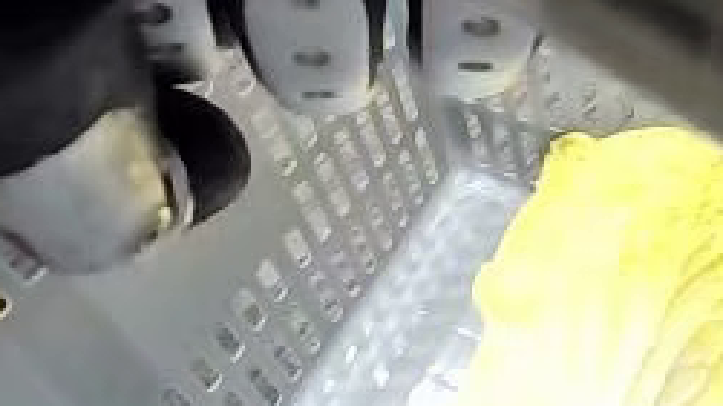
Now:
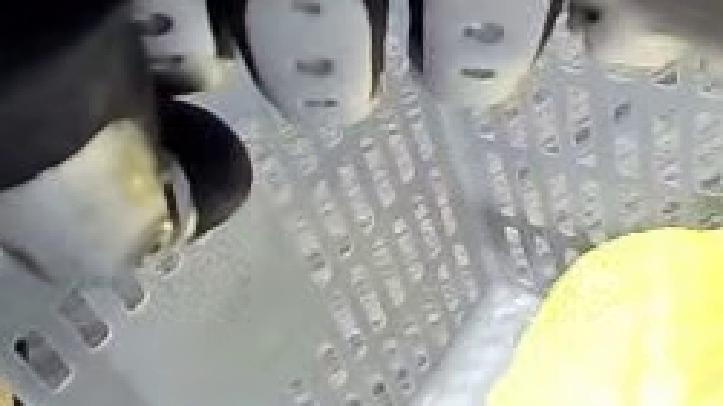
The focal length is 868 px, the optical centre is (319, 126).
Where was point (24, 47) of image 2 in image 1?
on the gripper
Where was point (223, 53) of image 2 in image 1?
on the gripper
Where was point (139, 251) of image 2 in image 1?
on the gripper
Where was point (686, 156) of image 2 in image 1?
out of view
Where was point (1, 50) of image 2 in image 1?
on the gripper
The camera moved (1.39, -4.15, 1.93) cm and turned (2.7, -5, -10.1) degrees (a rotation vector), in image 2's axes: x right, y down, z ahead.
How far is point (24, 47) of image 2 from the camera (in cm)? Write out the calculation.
In image 1: it moves with the camera, so can't triangulate
Estimated depth ≈ 7.2 cm
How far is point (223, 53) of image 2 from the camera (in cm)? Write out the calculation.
In image 1: it moves with the camera, so can't triangulate
Estimated depth ≈ 10.4 cm
